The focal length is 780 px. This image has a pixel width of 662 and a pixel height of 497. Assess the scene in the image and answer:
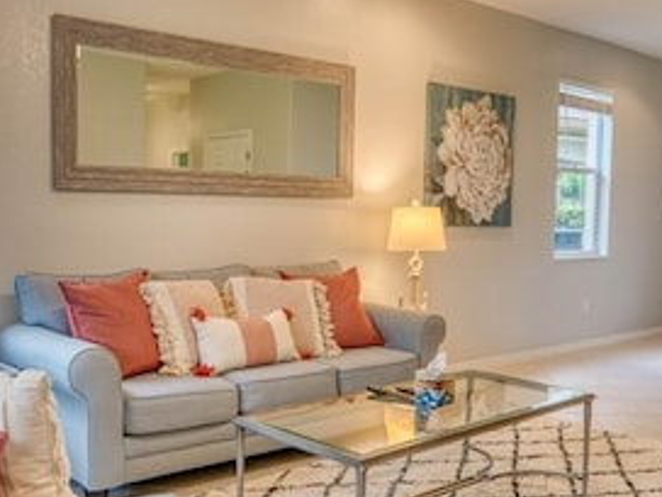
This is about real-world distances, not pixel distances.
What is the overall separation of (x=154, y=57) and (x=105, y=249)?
3.32 ft

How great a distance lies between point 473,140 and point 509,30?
949 mm

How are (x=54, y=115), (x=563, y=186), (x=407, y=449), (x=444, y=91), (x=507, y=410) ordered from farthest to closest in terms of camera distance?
(x=563, y=186) > (x=444, y=91) > (x=54, y=115) > (x=507, y=410) > (x=407, y=449)

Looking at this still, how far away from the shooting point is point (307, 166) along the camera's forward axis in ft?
15.5

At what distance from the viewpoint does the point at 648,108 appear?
735 cm

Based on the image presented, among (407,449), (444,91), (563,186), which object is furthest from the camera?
(563,186)

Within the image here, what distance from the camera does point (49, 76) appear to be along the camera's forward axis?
3.64 meters

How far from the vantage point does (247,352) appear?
3.59 metres

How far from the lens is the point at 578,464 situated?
3.70 m

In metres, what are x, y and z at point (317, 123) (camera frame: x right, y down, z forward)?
(-0.09, -0.76, 4.75)

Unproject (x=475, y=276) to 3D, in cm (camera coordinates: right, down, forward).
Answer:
(107, 21, 578)

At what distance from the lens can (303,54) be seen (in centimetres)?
463

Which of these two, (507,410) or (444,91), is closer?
(507,410)

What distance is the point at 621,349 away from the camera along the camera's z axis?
691cm

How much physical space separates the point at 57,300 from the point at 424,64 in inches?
120

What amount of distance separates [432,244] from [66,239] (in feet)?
7.32

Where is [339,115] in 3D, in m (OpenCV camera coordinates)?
(0.05, -0.82, 4.86)

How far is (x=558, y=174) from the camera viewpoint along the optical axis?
652 cm

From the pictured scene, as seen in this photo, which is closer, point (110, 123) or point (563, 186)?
point (110, 123)

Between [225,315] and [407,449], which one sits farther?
[225,315]

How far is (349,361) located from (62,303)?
1.40 m

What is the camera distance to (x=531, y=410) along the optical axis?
118 inches

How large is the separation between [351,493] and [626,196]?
495 cm
